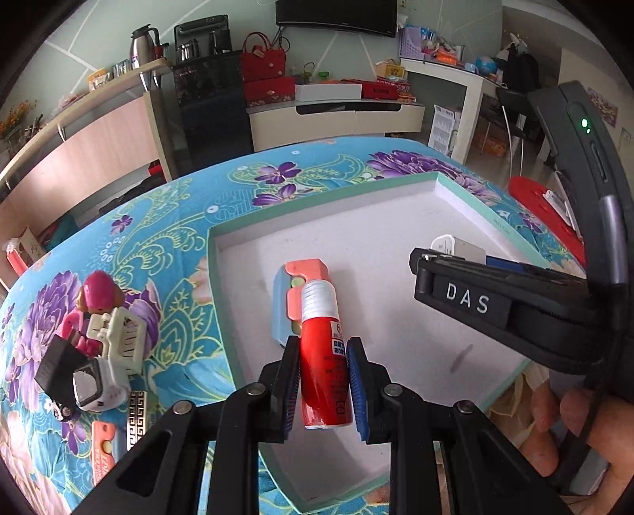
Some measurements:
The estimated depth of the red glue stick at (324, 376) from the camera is 9.5 cm.
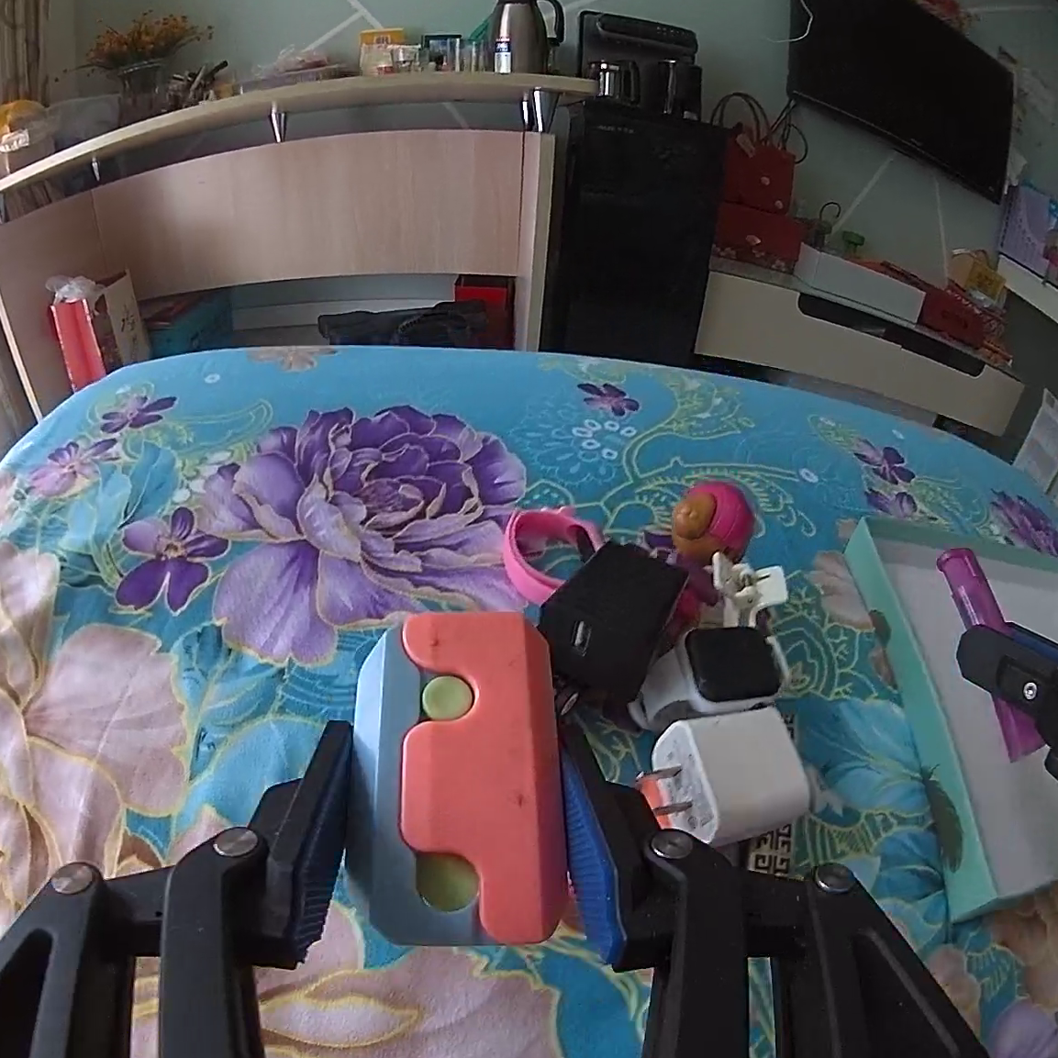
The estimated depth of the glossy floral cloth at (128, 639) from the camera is 23.9 cm.
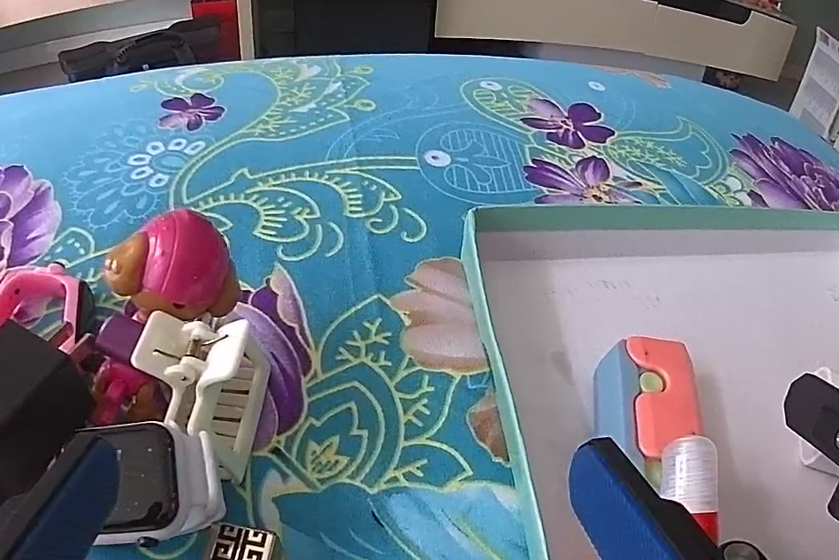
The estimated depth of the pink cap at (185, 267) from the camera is 16.8 cm.
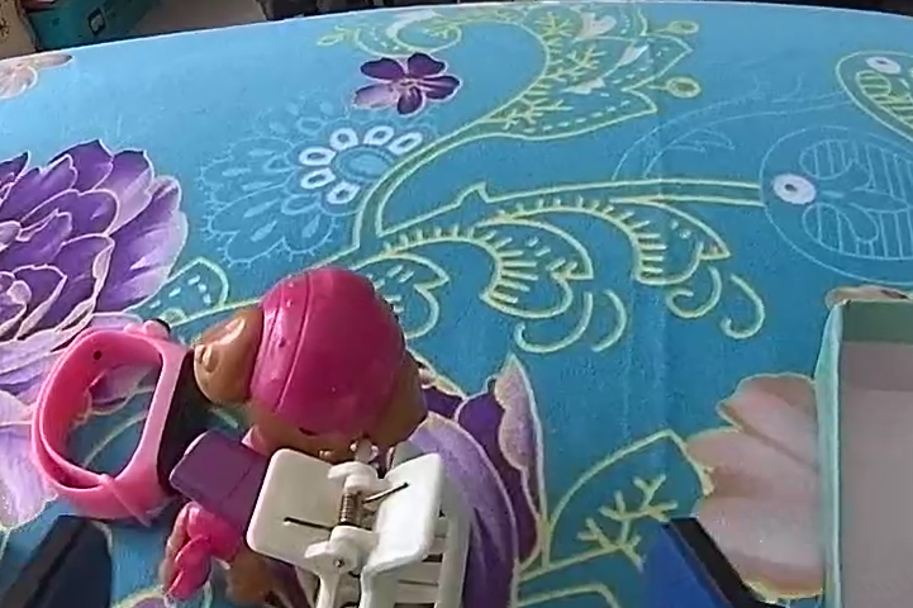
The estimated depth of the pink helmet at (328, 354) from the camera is 14.7 cm.
